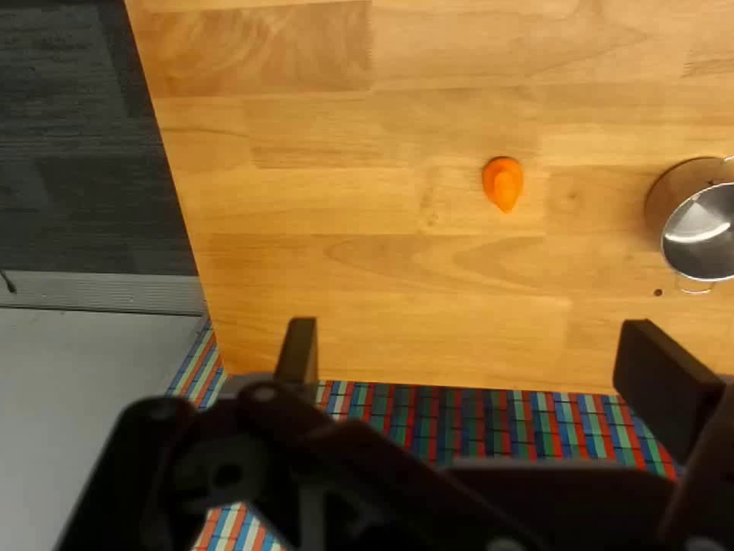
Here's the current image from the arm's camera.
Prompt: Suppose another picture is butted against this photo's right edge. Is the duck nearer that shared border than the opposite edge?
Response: yes

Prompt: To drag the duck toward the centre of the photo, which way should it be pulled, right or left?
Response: left

